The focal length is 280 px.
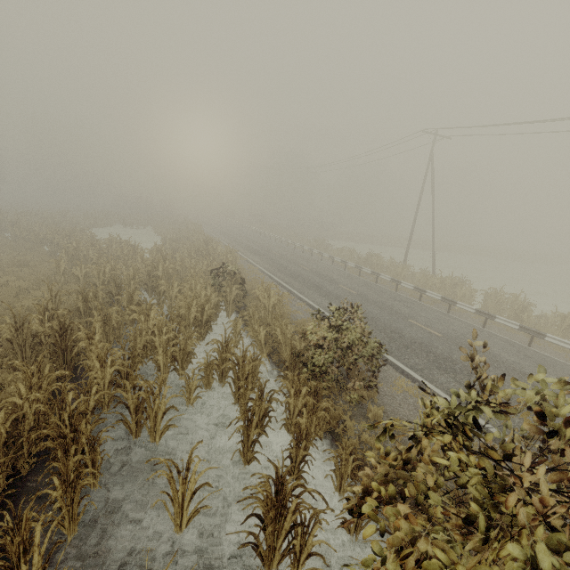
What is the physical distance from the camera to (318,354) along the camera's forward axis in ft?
23.8

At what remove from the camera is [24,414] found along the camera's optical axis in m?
5.29

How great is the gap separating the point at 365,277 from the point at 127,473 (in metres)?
20.7

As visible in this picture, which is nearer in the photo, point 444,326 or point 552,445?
point 552,445

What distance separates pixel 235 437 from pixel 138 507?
2245mm

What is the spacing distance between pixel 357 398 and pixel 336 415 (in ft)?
2.38

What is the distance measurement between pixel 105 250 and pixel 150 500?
16444 millimetres

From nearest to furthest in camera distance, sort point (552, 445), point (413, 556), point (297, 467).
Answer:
point (552, 445), point (413, 556), point (297, 467)

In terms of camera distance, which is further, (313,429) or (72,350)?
(72,350)

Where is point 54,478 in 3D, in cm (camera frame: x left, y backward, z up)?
(328, -406, -276)

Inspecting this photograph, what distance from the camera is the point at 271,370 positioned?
9398mm

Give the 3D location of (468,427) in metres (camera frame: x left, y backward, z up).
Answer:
(-2.05, -3.20, -1.59)

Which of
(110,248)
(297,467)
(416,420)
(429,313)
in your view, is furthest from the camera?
(110,248)

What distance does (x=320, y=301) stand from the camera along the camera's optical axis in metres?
15.4

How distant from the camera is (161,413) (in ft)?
19.6

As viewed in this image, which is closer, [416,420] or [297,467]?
[416,420]

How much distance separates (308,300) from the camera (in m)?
15.5

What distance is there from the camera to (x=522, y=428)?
378cm

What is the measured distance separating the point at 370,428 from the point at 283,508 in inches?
66.0

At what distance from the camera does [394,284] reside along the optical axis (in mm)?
21625

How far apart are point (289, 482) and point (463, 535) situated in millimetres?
2238
